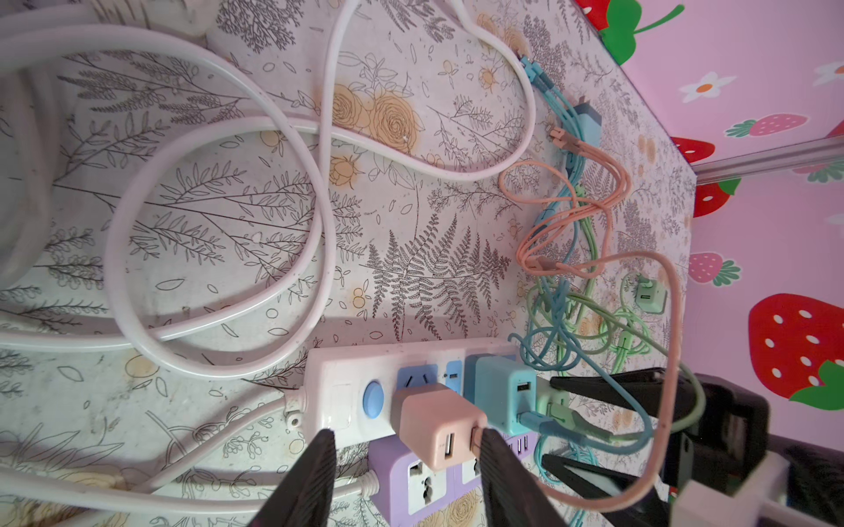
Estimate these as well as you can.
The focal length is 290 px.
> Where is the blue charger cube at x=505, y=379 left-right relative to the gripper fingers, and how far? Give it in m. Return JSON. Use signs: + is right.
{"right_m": 0.066}
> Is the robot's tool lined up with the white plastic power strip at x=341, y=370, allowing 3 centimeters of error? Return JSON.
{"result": false}
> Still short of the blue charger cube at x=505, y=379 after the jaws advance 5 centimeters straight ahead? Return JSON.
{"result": true}
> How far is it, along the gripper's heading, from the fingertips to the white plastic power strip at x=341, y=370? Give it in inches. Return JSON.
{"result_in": 2.7}
